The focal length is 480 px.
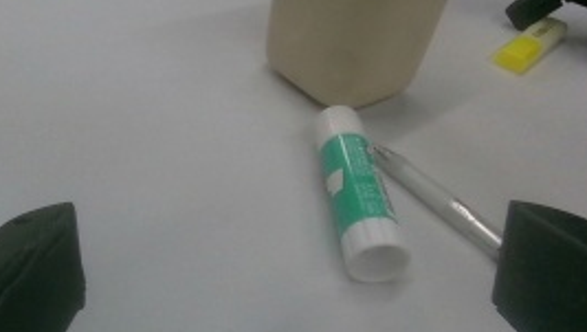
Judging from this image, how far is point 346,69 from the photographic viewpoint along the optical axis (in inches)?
10.72

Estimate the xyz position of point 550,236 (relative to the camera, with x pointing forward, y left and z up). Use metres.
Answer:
(0.084, -0.043, -0.012)

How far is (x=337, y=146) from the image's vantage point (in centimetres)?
23.3

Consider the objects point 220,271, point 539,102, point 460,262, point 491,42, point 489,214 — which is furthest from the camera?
point 491,42

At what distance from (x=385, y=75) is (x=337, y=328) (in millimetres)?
166

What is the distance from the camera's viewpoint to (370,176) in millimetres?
216

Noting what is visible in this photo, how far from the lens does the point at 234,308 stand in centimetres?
17.8

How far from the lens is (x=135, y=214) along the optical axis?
0.202 metres

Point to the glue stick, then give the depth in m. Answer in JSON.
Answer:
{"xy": [359, 194], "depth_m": 0.206}

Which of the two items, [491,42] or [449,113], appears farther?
[491,42]

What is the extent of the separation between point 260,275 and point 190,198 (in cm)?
5.2

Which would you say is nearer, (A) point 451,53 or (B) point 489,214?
(B) point 489,214

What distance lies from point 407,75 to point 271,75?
0.087m

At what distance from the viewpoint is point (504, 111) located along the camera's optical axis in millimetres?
344

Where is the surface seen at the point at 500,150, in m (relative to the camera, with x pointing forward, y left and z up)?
(0.304, -0.124, 0.009)

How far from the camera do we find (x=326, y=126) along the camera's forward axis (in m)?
0.248

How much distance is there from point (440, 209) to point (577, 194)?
0.097 meters

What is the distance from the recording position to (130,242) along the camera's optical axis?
19.0 centimetres
